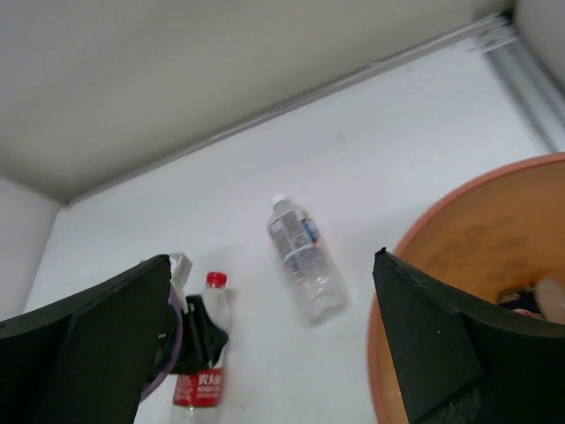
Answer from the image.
Query: Could you say whether the red-and-white label or the bottle located at (320, 295) is closer to the end effector tips?
Result: the bottle
